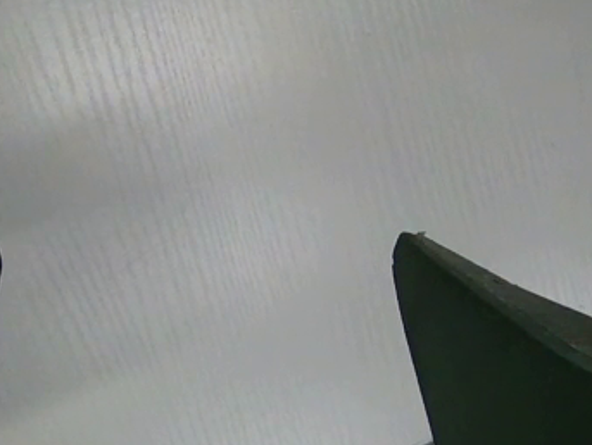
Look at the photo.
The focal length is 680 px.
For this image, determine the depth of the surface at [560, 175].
316 mm
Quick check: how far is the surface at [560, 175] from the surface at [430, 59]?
87 mm
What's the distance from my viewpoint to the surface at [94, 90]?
216 mm
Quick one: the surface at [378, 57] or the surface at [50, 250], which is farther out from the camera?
The surface at [378, 57]
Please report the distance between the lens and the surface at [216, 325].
254 mm
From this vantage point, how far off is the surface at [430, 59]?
274 mm
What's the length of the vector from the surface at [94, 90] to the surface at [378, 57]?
111 mm
